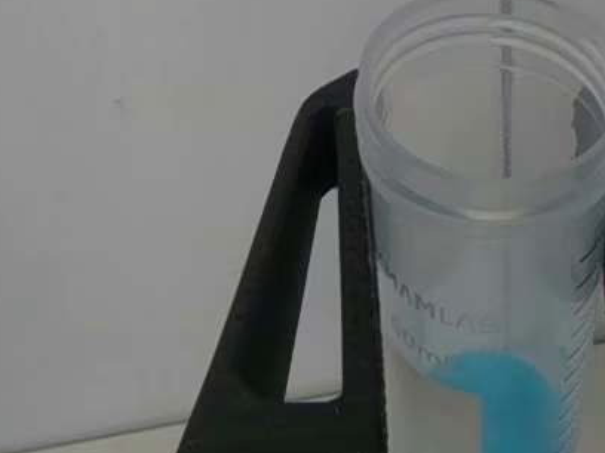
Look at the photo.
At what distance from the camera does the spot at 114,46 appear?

Around 0.314 m.

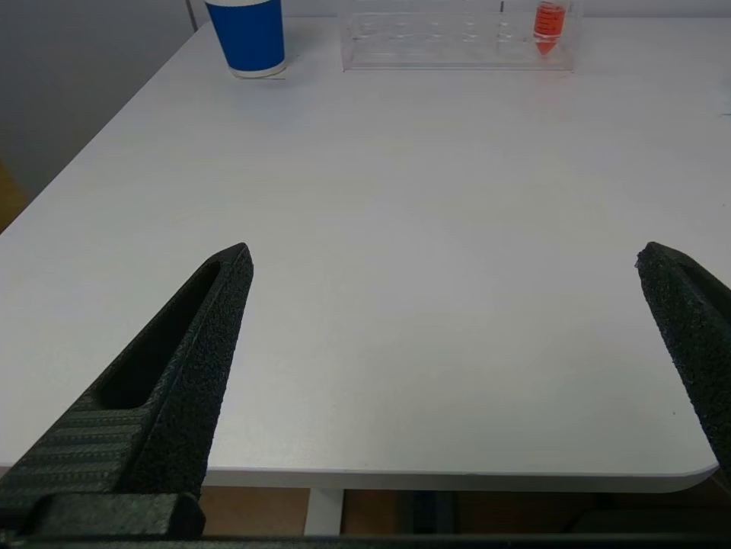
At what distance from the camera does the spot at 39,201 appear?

Around 0.376 m.

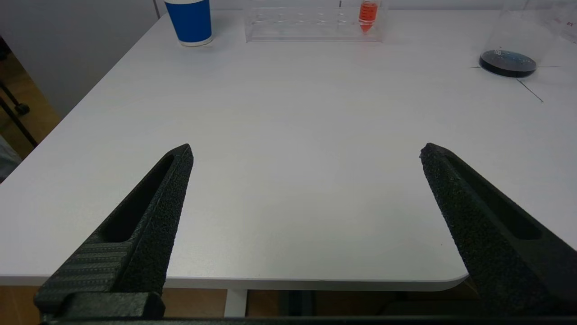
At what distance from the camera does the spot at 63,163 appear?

Around 0.300 m.

